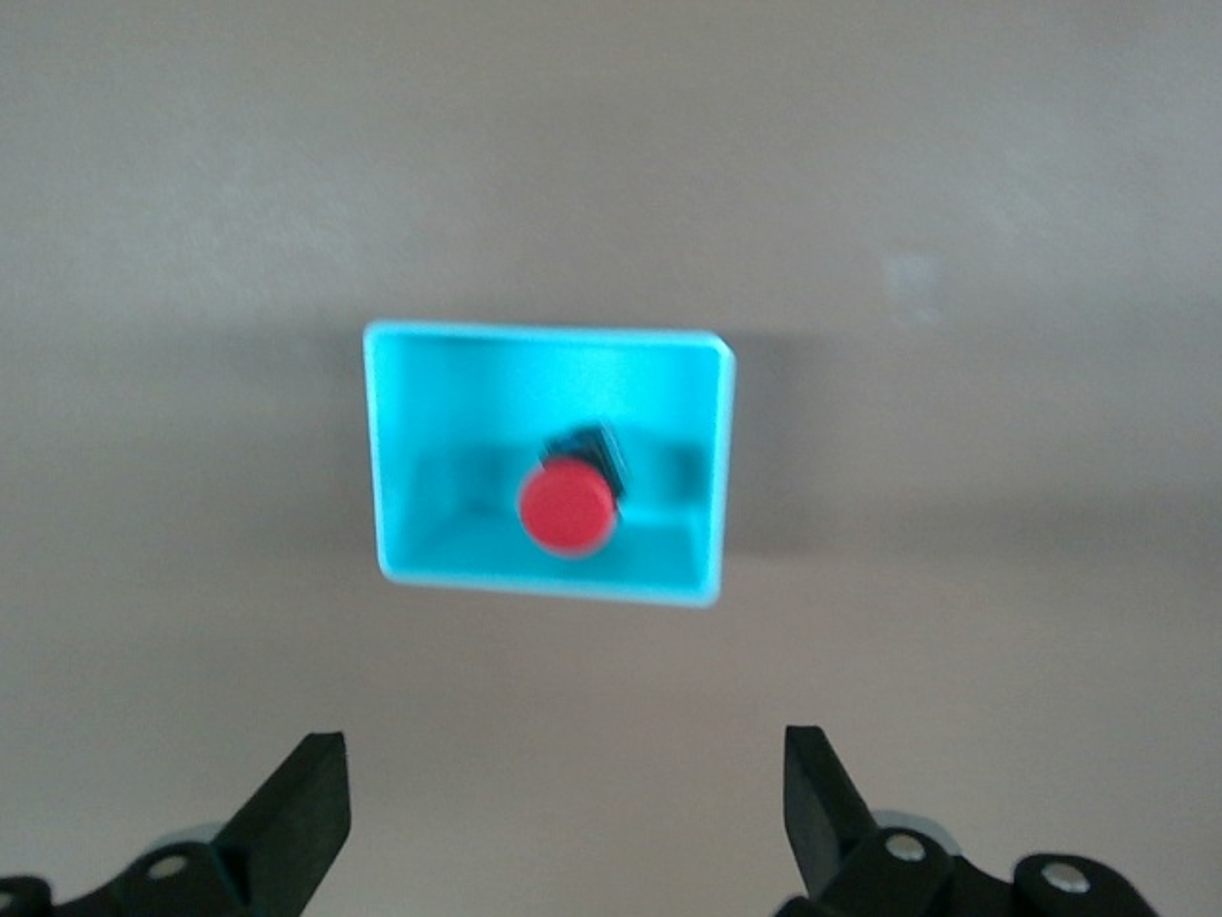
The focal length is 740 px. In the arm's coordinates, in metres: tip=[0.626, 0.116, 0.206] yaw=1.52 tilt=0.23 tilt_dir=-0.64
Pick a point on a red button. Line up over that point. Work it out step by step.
Red button: at (566, 509)
Where the gripper would land: (649, 474)
Offset right in the image: about -0.026 m
Offset up in the image: about 0.009 m (as if seen from straight overhead; perspective puts the point's pixel below the landing spot)
Image right, in the arm's axes = (cos(yaw), sin(yaw)) = (cos(1.52), sin(1.52)) = (0.051, 0.999)
Image up, in the arm's axes = (-sin(yaw), cos(yaw)) = (-0.999, 0.051)
Move = offset right * image right + offset up * image up = -0.026 * (0.051, 0.999) + 0.009 * (-0.999, 0.051) = (-0.010, -0.026) m
New position = tip + move = (0.626, 0.116) + (-0.010, -0.026) = (0.616, 0.090) m
Distance to move = sqrt((-0.010)^2 + (-0.026)^2) = 0.028 m
Lined up before the move (within 0.02 m)? 0.028 >= 0.02, so no
